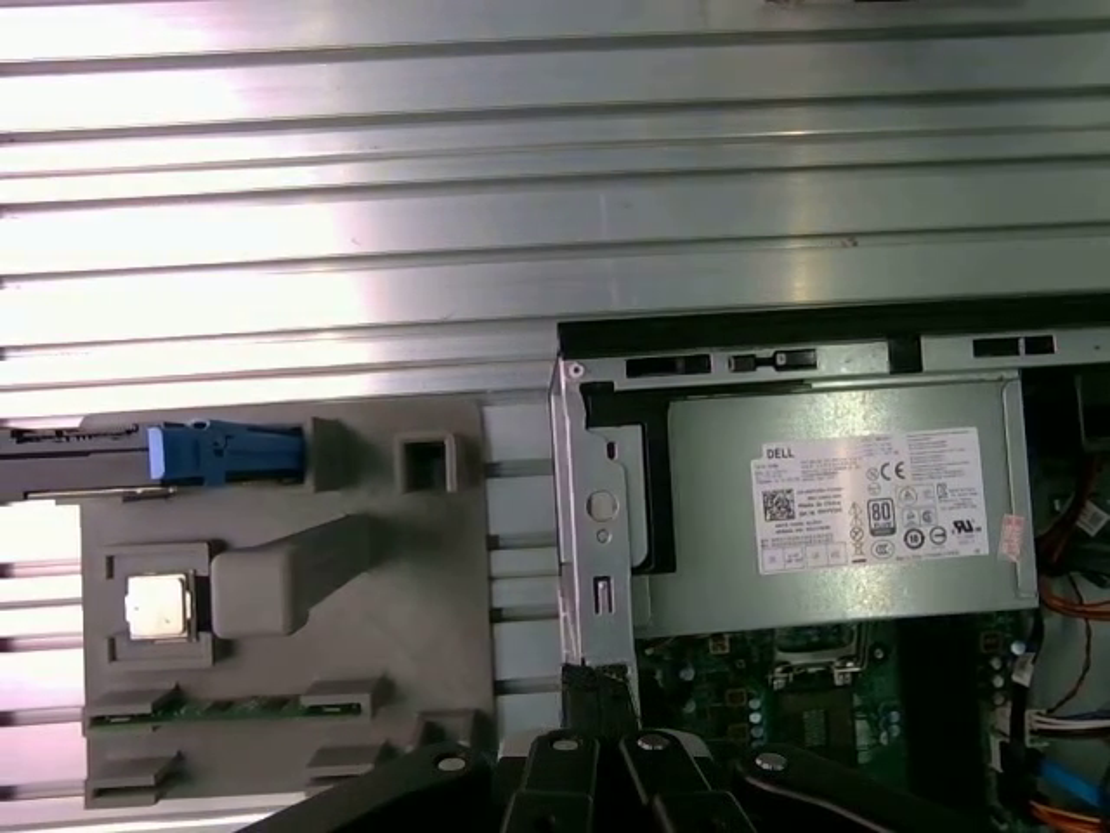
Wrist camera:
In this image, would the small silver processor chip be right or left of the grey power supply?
left

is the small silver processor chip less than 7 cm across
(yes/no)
Yes

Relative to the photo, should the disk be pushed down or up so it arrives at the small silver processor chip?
down

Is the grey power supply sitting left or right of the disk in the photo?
right

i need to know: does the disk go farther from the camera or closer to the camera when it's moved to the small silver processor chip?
farther

